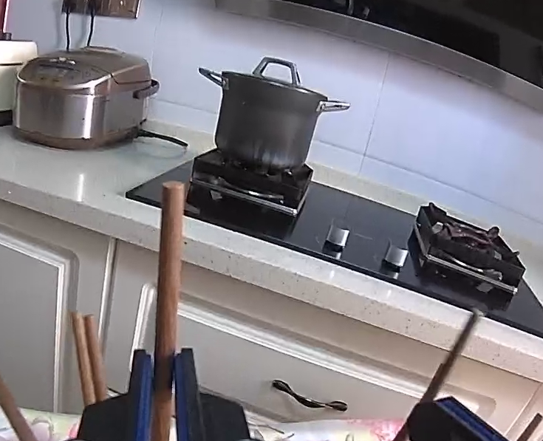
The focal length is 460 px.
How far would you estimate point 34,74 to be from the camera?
0.85 meters

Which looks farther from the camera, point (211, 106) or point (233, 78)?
point (211, 106)

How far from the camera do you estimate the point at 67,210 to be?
26.26 inches

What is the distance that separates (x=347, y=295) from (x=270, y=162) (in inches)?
12.54

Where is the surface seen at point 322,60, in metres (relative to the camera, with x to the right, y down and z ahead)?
(0.142, -0.401, 1.103)

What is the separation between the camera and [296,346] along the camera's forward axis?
2.260ft

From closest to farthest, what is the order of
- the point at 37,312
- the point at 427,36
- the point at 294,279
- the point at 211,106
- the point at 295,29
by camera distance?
the point at 294,279 < the point at 37,312 < the point at 427,36 < the point at 295,29 < the point at 211,106

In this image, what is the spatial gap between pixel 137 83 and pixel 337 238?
594mm

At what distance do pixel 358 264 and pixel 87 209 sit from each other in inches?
16.79

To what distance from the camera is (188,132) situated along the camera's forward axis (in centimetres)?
118.8

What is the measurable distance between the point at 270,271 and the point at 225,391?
25.2 cm

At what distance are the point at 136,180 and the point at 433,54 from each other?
722 mm

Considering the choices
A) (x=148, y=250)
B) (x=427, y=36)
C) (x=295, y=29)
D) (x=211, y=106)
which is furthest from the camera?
(x=211, y=106)

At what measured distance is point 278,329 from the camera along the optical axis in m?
0.69

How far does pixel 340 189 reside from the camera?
1.11 m

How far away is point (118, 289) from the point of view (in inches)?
28.17

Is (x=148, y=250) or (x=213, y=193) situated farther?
(x=213, y=193)

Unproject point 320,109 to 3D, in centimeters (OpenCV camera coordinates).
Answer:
(9.6, -20.4, 83.0)

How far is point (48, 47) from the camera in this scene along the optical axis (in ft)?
3.96

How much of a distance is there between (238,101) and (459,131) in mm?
613

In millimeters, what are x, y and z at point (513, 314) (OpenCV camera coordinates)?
(428, 148, 701)

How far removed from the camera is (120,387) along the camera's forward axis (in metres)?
0.78

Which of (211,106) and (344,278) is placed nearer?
(344,278)
